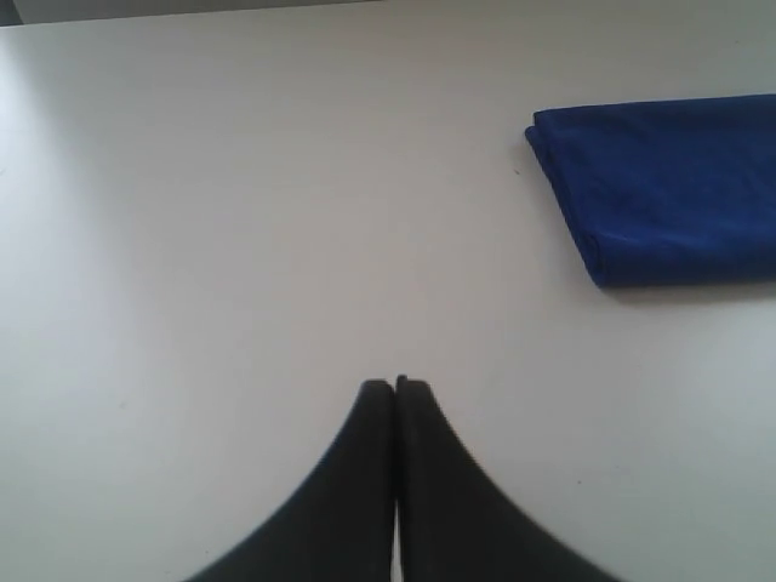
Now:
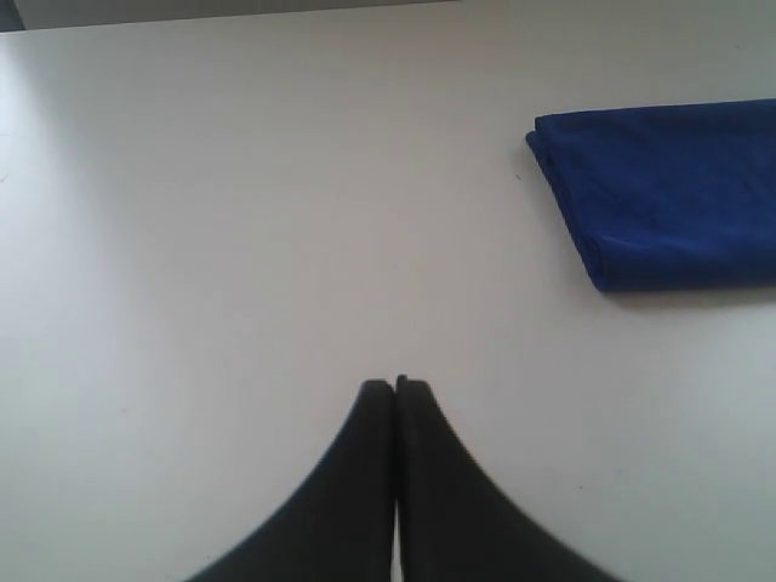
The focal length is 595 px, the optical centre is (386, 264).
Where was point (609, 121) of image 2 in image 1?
[608, 117]
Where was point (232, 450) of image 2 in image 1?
[231, 449]
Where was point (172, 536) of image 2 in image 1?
[172, 535]
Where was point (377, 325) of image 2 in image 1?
[376, 323]
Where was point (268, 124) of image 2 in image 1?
[266, 120]
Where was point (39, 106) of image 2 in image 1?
[36, 102]
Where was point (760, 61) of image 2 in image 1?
[760, 55]
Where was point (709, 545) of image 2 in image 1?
[708, 542]
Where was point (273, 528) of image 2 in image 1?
on the gripper
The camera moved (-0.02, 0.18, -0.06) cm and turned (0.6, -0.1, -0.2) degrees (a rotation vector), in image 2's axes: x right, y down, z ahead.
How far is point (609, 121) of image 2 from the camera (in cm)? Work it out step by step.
Same point in image 1: (608, 117)
Lens distortion: small
With the camera's turn undone = (608, 117) rotated by (-0.6, 0.1, 0.2) degrees = (609, 124)
Shift in y = 124 − 121 = 3 px, too small to triangulate
Estimated depth ≈ 41.9 cm
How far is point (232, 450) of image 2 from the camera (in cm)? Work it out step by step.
Same point in image 1: (231, 449)
Lens distortion: small
With the camera's turn undone = (231, 449) rotated by (-0.6, 0.1, 0.2) degrees = (231, 455)
Shift in y = 455 − 450 = 5 px, too small to triangulate
Estimated depth ≈ 25.3 cm
